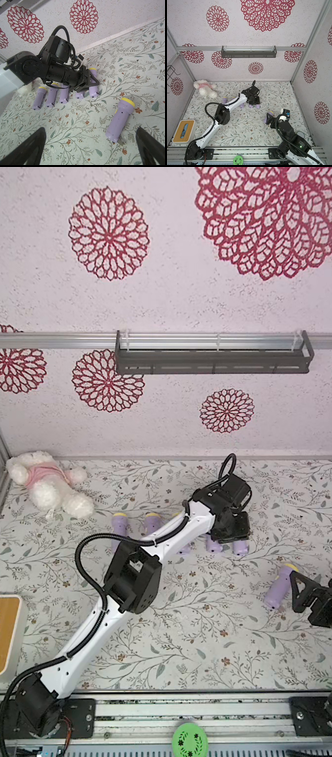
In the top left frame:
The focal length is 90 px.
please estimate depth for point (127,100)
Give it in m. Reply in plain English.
In camera coordinates, point (127,100) has a depth of 0.268 m.

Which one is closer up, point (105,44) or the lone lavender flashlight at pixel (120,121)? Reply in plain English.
Between point (105,44) and the lone lavender flashlight at pixel (120,121), the one closer to the camera is the lone lavender flashlight at pixel (120,121).

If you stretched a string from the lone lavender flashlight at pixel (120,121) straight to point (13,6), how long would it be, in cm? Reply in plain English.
The segment joining the lone lavender flashlight at pixel (120,121) and point (13,6) has a length of 76.1 cm.

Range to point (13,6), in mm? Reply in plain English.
The z-distance from the camera to point (13,6) is 551 mm.

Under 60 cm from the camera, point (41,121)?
Yes

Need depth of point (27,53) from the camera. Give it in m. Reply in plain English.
The camera sees point (27,53) at a depth of 0.237 m.

